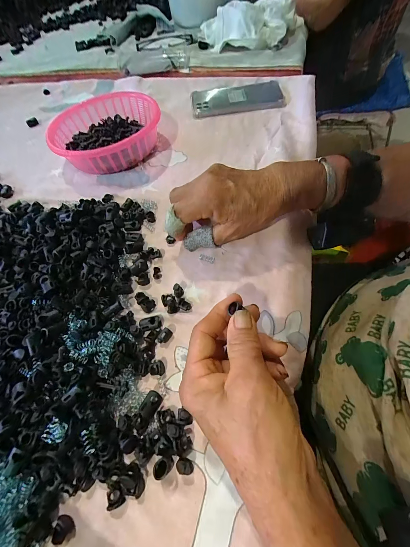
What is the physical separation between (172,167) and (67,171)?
170 millimetres

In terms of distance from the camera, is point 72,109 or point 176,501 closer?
point 176,501

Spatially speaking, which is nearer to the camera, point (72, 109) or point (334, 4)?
point (72, 109)

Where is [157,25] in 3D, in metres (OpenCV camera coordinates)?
(-0.146, -0.763, 0.763)

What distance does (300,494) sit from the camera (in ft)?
0.409

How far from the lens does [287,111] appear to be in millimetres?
455

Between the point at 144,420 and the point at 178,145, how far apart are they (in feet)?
1.296

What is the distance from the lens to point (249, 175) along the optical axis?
0.256 m

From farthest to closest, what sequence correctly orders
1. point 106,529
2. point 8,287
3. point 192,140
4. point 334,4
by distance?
point 334,4 > point 192,140 > point 8,287 > point 106,529

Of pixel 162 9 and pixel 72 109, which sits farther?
pixel 162 9

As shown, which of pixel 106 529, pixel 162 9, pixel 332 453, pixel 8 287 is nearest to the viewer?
pixel 106 529

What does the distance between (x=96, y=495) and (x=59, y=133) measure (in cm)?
48.1

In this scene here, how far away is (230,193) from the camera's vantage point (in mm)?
237

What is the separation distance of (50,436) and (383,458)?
25.2 centimetres

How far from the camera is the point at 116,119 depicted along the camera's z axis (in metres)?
0.444

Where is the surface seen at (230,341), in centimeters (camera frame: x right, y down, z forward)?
(1.8, 4.9, 17.8)

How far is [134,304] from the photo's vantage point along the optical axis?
268 millimetres

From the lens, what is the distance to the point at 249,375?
0.490 ft

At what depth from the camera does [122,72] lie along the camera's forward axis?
23.09 inches

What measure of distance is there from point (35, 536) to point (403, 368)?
282 millimetres

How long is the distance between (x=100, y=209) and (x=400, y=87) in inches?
50.12

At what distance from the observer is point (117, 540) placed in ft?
0.572

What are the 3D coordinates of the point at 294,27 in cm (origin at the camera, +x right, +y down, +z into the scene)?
(25.9, -71.0, 71.6)
